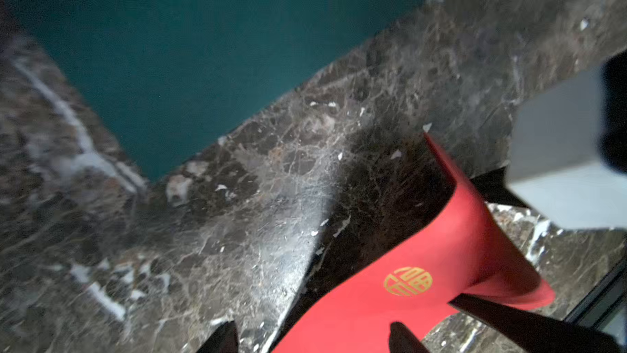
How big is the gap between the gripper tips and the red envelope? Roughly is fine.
roughly 0.09 metres
